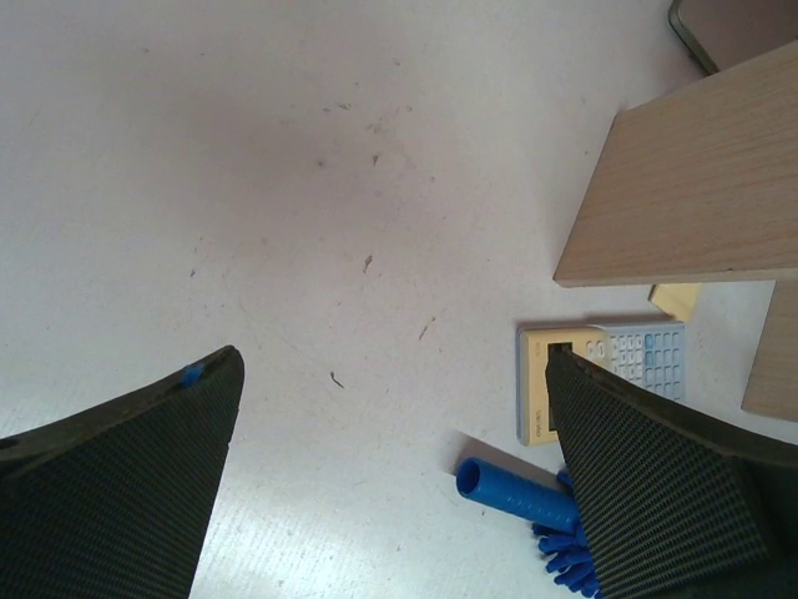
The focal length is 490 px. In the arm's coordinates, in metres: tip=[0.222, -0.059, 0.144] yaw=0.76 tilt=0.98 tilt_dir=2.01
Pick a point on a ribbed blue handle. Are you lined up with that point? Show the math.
Ribbed blue handle: pixel (489, 486)
Where the gripper would land if it went straight down: (288, 337)
Error right in the picture ≈ 0.115 m
Error up in the picture ≈ -0.090 m
Picture right, in the arm's axes = (cos(yaw), sin(yaw)) = (cos(0.76), sin(0.76)) = (0.725, 0.689)
Picture up, in the arm's axes = (-sin(yaw), cos(yaw)) = (-0.689, 0.725)
Move = error right × picture right + error up × picture up = 0.115 × (0.725, 0.689) + (-0.090) × (-0.689, 0.725) = (0.145, 0.014) m
Goal = tip + move = (0.222, -0.059) + (0.145, 0.014) = (0.367, -0.045) m
Distance to move = √(0.145² + 0.014²) = 0.146 m
Lined up (within 0.02 m)? 0.146 ≥ 0.02, so no
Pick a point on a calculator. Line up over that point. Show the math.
Calculator: pixel (644, 352)
Where the gripper would land if it went straight down: (288, 337)
Error right in the picture ≈ 0.264 m
Error up in the picture ≈ -0.015 m
Picture right, in the arm's axes = (cos(yaw), sin(yaw)) = (cos(0.76), sin(0.76)) = (0.725, 0.689)
Picture up, in the arm's axes = (-sin(yaw), cos(yaw)) = (-0.689, 0.725)
Move = error right × picture right + error up × picture up = 0.264 × (0.725, 0.689) + (-0.015) × (-0.689, 0.725) = (0.202, 0.171) m
Goal = tip + move = (0.222, -0.059) + (0.202, 0.171) = (0.424, 0.112) m
Distance to move = √(0.202² + 0.171²) = 0.265 m
Lined up before the move (within 0.02 m)? 0.265 ≥ 0.02, so no
